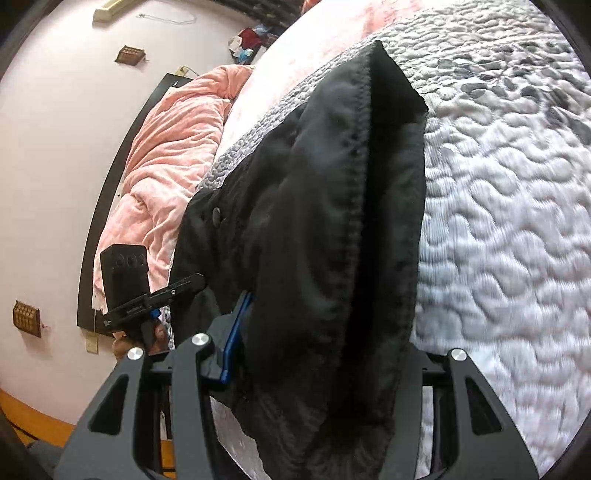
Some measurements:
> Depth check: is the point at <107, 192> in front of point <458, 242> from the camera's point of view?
no
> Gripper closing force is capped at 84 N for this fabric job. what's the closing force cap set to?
The cap is 84 N.
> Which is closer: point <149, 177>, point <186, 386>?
point <186, 386>
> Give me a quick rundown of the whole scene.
A bed with a silvery-grey quilted cover fills the right side, with a black garment or cloth draped in the middle and crumpled pink fabric along the far side. Black gripper hardware with a bit of blue reaches in from the bottom and left. Behind it is a pale wall with a few small brown fixtures.
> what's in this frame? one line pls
Black gripper arms are holding a dark, shiny piece of fabric over a bed with a light grey quilted cover.
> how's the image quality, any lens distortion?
It's reasonably sharp and well lit, with obvious wide-angle distortion.
